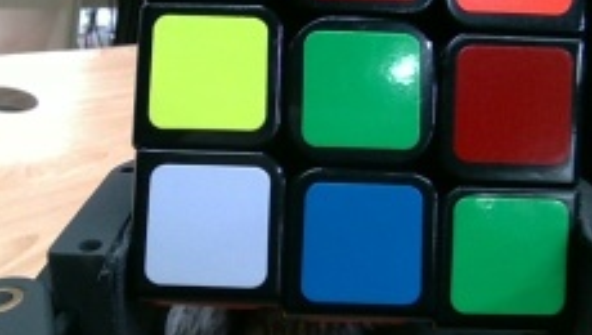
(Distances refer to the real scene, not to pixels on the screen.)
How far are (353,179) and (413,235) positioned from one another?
0.036 feet

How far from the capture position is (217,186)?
0.250 feet

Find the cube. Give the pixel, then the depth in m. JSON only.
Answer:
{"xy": [364, 88], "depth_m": 0.077}

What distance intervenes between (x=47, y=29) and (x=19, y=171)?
64.50 inches

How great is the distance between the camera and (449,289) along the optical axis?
0.075 metres

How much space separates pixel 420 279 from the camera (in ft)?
0.247

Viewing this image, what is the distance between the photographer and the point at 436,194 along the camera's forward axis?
3.06 inches

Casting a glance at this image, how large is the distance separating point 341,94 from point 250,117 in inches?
0.50

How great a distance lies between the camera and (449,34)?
0.260 feet

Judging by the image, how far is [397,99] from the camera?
0.251ft

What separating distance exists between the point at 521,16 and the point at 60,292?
0.236ft

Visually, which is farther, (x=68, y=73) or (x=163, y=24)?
(x=68, y=73)

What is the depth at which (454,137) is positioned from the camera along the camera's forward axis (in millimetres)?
76

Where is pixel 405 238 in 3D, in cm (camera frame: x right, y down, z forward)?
(1.5, 1.0, 7.6)

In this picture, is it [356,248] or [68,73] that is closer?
[356,248]

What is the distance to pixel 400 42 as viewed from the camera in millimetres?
77

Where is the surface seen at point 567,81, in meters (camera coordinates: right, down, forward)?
(0.037, -0.012, 0.078)
